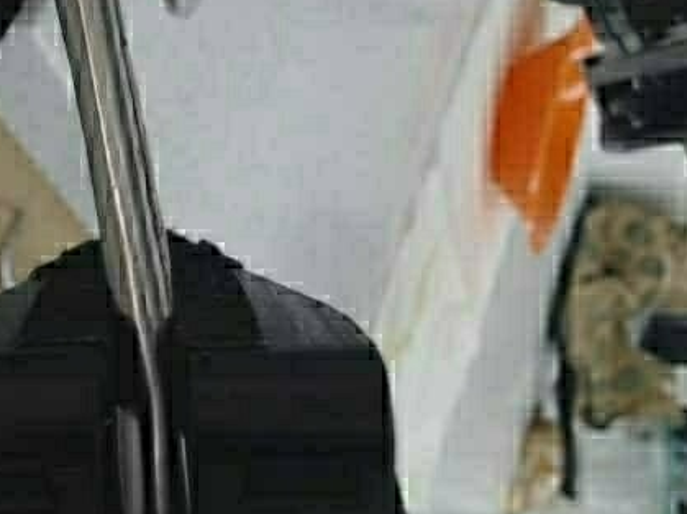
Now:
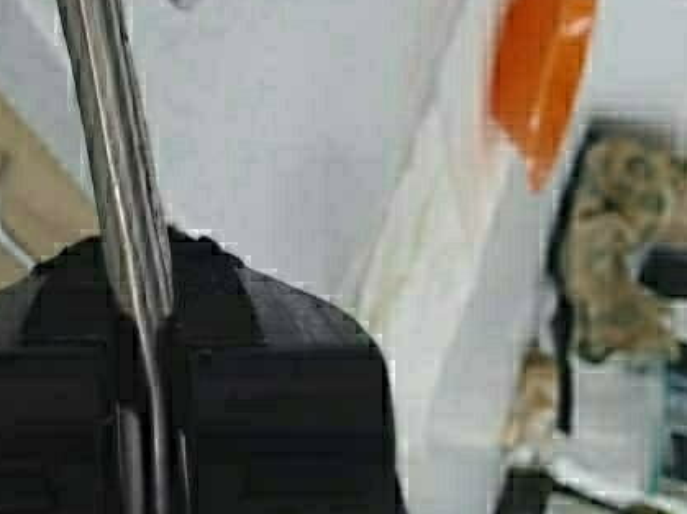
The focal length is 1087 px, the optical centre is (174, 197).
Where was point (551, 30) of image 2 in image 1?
[550, 95]
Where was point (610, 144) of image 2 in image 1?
[609, 210]
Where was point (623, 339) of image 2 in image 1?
[626, 405]
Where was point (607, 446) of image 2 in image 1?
[610, 511]
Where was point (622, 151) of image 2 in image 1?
[621, 216]
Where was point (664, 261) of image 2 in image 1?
[665, 326]
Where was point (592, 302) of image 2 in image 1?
[594, 367]
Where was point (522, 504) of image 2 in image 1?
out of view
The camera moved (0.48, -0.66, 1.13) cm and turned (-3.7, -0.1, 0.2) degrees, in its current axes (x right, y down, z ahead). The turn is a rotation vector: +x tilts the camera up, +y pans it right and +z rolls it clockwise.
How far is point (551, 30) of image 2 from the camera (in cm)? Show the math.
Same point in image 1: (550, 95)
Lens distortion: small
With the camera's turn undone = (550, 95) rotated by (3.7, 0.1, -0.2) degrees = (555, 22)
Parallax in y = 22 - 30 = -8 px, too small to triangulate
Estimated depth ≈ 69.2 cm
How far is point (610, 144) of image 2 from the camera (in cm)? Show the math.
Same point in image 1: (609, 210)
Lens distortion: small
With the camera's turn undone = (609, 210) rotated by (3.7, 0.1, -0.2) degrees = (612, 138)
Parallax in y = 138 - 144 = -6 px, too small to triangulate
Estimated depth ≈ 130.4 cm
